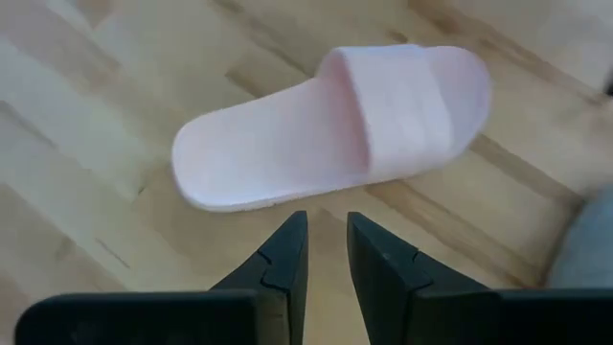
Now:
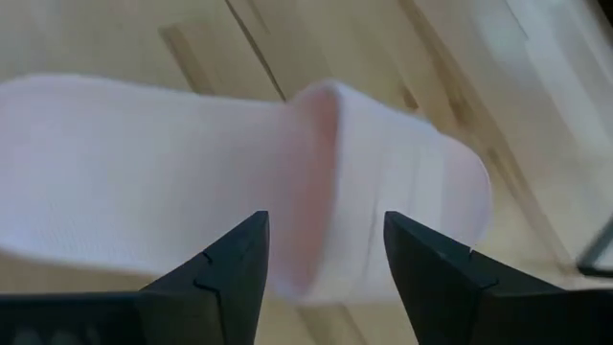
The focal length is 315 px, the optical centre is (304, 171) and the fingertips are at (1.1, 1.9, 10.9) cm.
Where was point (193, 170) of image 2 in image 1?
[278, 136]
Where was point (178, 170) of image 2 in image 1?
[270, 140]
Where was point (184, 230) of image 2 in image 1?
[284, 171]
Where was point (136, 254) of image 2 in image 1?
[266, 192]
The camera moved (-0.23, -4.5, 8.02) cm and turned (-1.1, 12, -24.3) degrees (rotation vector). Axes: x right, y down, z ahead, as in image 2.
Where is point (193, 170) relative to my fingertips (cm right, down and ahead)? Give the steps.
Same point in image 1: (278, 136)
Lens distortion: small
Corrected for the turn = (278, 136) rotated by (1.1, -12, 24.3) degrees = (230, 107)
Parallax in y = 107 - 170 = -63 px
Pixels from centre = 107 - 171 = -64 px
Depth = (focal length · move down - pixels from centre · move ahead) / parallax = (315 · (-4.5) - (-64) · 8.02) / (-63) = (-1417.5 - (-513.28)) / (-63) = -904.22 / (-63) = 14.4 cm
Right of the camera = (x - centre x) · depth / focal length = (193 - 304) · 14.4 / 315 = -5.1 cm
Down from the camera = (y - centre y) · depth / focal length = (170 - 171) · 14.4 / 315 = 0.0 cm
Offset = (right, down, depth) - fingertips = (-5.1, 0.0, 14.4) - (1.1, 1.9, 10.9) = (-6.2, -1.9, 3.5) cm
Between the fingers? no
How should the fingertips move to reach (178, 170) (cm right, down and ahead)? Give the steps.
Same point in image 1: (270, 140)
Lens distortion: small
Corrected for the turn = (270, 140) rotated by (1.1, -12, 24.3) degrees = (221, 107)
Parallax in y = 107 - 170 = -63 px
Pixels from centre = 107 - 171 = -64 px
Depth = (focal length · move down - pixels from centre · move ahead) / parallax = (315 · (-4.5) - (-64) · 8.02) / (-63) = (-1417.5 - (-513.28)) / (-63) = -904.22 / (-63) = 14.4 cm
Right of the camera = (x - centre x) · depth / focal length = (178 - 304) · 14.4 / 315 = -5.8 cm
Down from the camera = (y - centre y) · depth / focal length = (170 - 171) · 14.4 / 315 = 0.0 cm
Offset = (right, down, depth) - fingertips = (-5.8, 0.0, 14.4) - (1.1, 1.9, 10.9) = (-6.9, -1.9, 3.5) cm
Between the fingers? no
